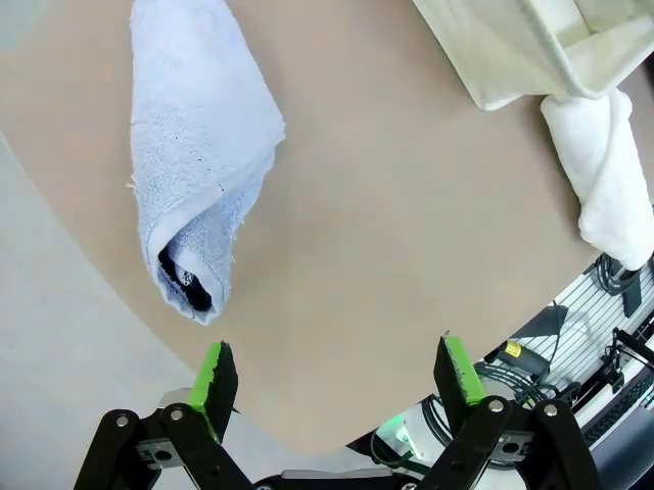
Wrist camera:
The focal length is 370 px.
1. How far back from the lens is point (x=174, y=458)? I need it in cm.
9.1 cm
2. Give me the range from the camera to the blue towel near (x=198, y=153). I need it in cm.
15.8 cm
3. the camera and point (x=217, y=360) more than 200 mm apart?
no
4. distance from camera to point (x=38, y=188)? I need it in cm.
27.5 cm
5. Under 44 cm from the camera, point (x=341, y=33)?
yes
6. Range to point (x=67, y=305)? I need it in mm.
1178 mm
